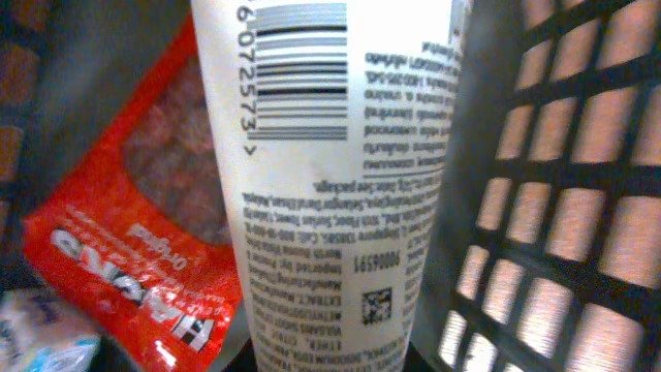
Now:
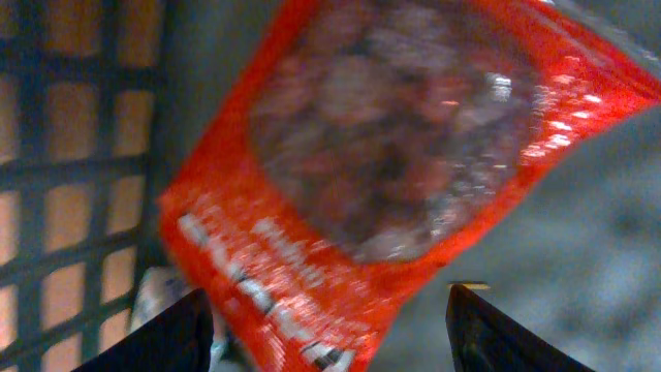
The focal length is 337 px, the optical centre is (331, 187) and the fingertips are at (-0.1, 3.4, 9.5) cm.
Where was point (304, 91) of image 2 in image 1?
[168, 129]
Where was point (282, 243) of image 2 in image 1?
[152, 240]
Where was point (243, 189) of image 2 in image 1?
[117, 202]
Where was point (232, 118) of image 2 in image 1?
[108, 149]
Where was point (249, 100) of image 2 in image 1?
[123, 136]
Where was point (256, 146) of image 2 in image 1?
[130, 169]
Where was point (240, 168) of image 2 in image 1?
[115, 187]
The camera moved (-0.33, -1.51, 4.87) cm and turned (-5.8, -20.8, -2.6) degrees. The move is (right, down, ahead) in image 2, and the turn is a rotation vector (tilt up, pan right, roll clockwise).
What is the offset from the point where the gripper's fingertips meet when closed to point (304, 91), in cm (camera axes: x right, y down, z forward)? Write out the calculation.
In image 1: (168, 129)
Lens distortion: small
With the camera's turn undone = (168, 129) rotated by (5.8, 20.8, 2.6) degrees = (303, 96)
Parallax in y = 96 − 91 = 5 px, too small to triangulate
Estimated depth ≈ 14.0 cm
Right of the camera = (x − centre x) × depth ÷ focal length = (304 − 331) × 14.0 ÷ 337 = -1.1 cm
Down from the camera = (y − centre y) × depth ÷ focal length = (91 − 187) × 14.0 ÷ 337 = -4.0 cm
From the fingertips = (right, down, depth) − fingertips = (-1.1, -4.0, 14.0) − (-0.1, 3.4, 9.5) = (-1.0, -7.4, 4.5) cm
Would the fingertips close on that exact spot? no
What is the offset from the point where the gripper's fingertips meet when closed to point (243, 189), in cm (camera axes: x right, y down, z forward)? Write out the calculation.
In image 1: (117, 202)
Lens distortion: small
With the camera's turn undone = (117, 202) rotated by (5.8, 20.8, 2.6) degrees = (262, 162)
Parallax in y = 162 − 189 = -27 px
Pixels from centre = 162 − 187 = -25 px
Depth = (focal length × move down − pixels from centre × move ahead) ÷ parallax = (337 × (-1.51) − (-25) × 4.87) ÷ (-27) = (-508.87 − (-121.75)) ÷ (-27) = -387.12 ÷ (-27) = 14.3 cm
Right of the camera = (x − centre x) × depth ÷ focal length = (243 − 331) × 14.3 ÷ 337 = -3.7 cm
Down from the camera = (y − centre y) × depth ÷ focal length = (189 − 187) × 14.3 ÷ 337 = 0.1 cm
From the fingertips = (right, down, depth) − fingertips = (-3.7, 0.1, 14.3) − (-0.1, 3.4, 9.5) = (-3.6, -3.3, 4.8) cm
Would the fingertips close on that exact spot? no
